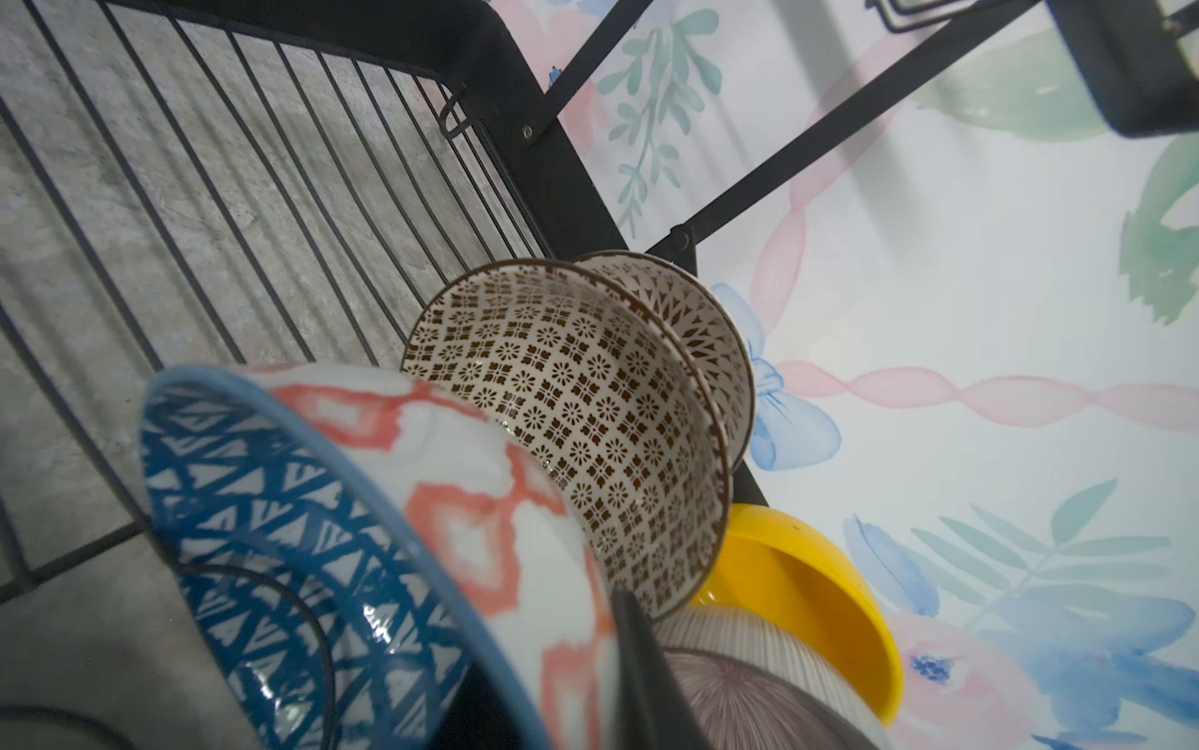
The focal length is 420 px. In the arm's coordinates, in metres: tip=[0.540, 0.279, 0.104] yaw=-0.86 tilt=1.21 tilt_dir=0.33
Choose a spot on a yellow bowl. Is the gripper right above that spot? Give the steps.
Yellow bowl: at (784, 574)
Spot straight below the gripper: (389, 637)
Offset right in the picture ~ 0.166 m
Offset up in the picture ~ 0.029 m
Picture right, in the arm's axes = (cos(yaw), sin(yaw)) = (cos(-0.86), sin(-0.86)) = (0.652, -0.758)
Picture up, in the arm's axes = (-sin(yaw), cos(yaw)) = (0.758, 0.652)
Move = offset right * picture right + offset up * picture up = 0.166 * (0.652, -0.758) + 0.029 * (0.758, 0.652) = (0.130, -0.107) m
New position = tip + move = (0.540, 0.279) + (0.130, -0.107) = (0.670, 0.172) m
Distance to move = sqrt(0.130**2 + (-0.107)**2) = 0.168 m
Lined up (within 0.02 m)? 0.168 >= 0.02, so no
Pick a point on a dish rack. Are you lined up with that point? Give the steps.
Dish rack: at (281, 162)
Spot straight below the gripper: (389, 637)
Offset right in the picture ~ -0.089 m
Offset up in the picture ~ 0.162 m
Picture right, in the arm's axes = (cos(yaw), sin(yaw)) = (cos(-0.86), sin(-0.86)) = (0.652, -0.758)
Picture up, in the arm's axes = (-sin(yaw), cos(yaw)) = (0.758, 0.652)
Move = offset right * picture right + offset up * picture up = -0.089 * (0.652, -0.758) + 0.162 * (0.758, 0.652) = (0.065, 0.173) m
New position = tip + move = (0.540, 0.279) + (0.065, 0.173) = (0.605, 0.452) m
Distance to move = sqrt(0.065**2 + 0.173**2) = 0.185 m
Lined up (within 0.02 m)? 0.185 >= 0.02, so no
